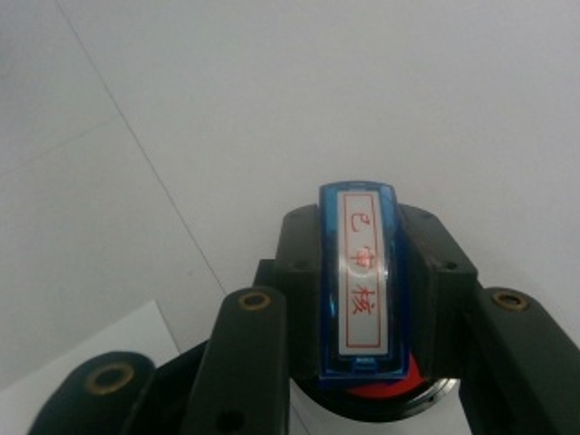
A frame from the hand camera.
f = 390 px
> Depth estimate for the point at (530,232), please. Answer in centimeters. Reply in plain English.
The estimated depth of the point at (530,232) from the camera is 15.2cm.
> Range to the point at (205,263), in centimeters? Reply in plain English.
The point at (205,263) lies at roughly 16.2cm from the camera.
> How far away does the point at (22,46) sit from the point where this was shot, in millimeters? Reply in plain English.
Seen from the camera, the point at (22,46) lies at a depth of 227mm.
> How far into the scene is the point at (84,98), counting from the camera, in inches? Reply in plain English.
Looking through the camera, the point at (84,98) is about 8.1in away.
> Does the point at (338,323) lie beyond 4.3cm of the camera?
Yes.
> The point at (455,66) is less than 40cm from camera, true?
Yes.
